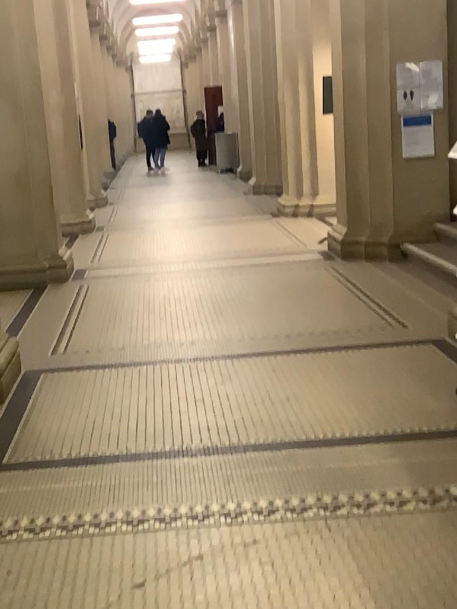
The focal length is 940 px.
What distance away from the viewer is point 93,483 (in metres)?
4.02

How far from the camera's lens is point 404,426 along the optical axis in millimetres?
4487

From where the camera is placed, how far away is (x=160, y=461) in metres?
4.28

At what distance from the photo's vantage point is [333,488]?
12.6 ft

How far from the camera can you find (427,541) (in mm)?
3338
